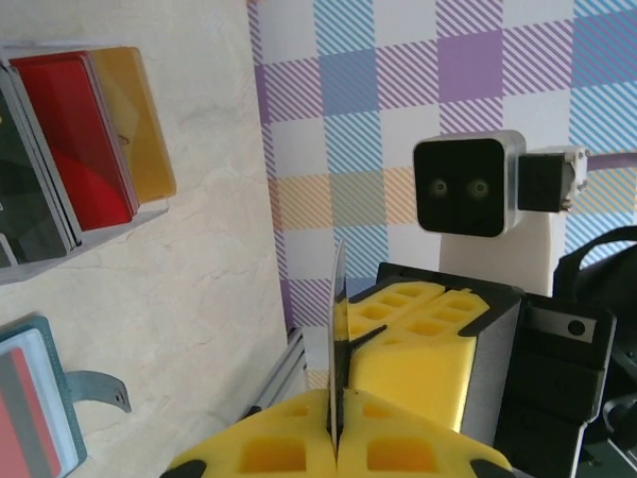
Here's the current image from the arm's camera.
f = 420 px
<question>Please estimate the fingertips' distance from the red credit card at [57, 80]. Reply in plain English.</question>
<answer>The red credit card at [57, 80] lies roughly 8in from the fingertips.</answer>
